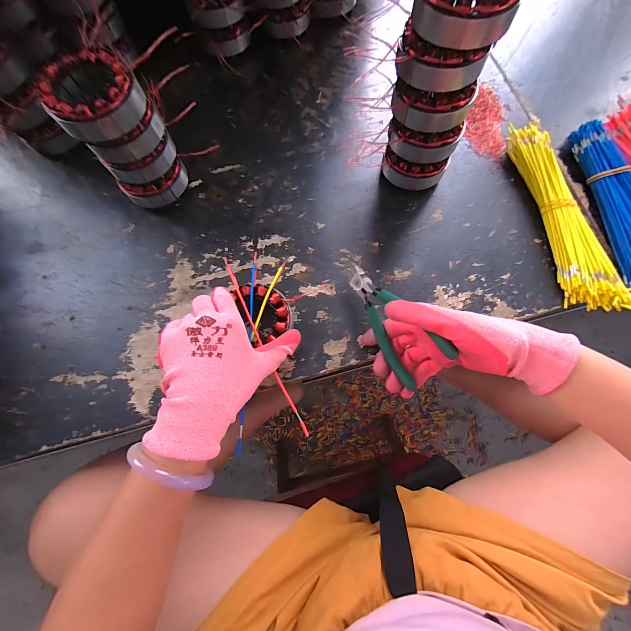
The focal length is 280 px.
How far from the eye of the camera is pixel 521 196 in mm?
385

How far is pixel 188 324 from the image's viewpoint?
0.25 metres

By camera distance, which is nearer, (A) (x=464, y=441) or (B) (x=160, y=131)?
(B) (x=160, y=131)

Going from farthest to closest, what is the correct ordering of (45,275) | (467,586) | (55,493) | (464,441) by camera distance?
(464,441) > (45,275) > (55,493) > (467,586)

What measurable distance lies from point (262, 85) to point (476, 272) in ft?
1.50

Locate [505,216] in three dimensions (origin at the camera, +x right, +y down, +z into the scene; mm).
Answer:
(258, -134, 378)

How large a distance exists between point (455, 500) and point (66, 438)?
0.50 metres

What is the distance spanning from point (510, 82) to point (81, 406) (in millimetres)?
754

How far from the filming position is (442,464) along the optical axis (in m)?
0.47

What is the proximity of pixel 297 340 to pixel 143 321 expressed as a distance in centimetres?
20.4

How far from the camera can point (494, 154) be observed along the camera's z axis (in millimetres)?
406

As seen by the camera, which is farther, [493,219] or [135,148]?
[493,219]

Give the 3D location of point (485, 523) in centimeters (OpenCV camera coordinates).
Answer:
(22.0, 26.8, 35.9)

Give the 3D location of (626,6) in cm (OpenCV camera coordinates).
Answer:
(53.0, -52.7, 47.6)

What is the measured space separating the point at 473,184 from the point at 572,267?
166mm

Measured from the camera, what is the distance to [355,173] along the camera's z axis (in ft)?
1.35

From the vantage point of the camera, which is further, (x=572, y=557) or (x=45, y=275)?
(x=45, y=275)

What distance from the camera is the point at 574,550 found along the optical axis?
0.32 metres

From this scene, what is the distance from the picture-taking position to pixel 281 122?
442 mm

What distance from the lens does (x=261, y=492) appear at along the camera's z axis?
2.671 feet

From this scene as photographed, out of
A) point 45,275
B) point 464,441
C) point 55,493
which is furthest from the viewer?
point 464,441

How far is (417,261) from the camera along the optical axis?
367 mm

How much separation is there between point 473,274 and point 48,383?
539 mm
